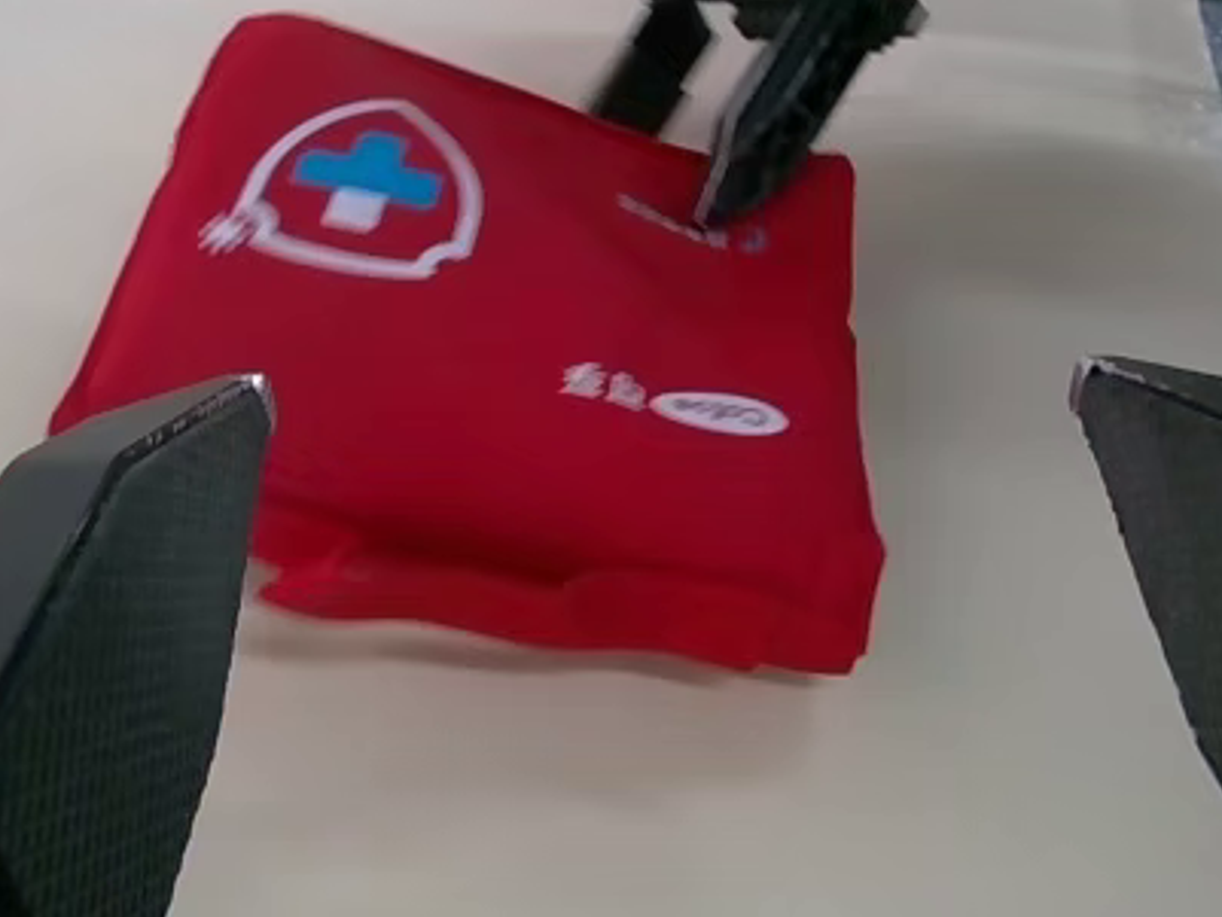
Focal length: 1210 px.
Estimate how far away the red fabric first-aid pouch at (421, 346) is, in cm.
25.9
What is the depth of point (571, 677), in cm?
26.1
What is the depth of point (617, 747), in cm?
24.9
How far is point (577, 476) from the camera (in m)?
0.238
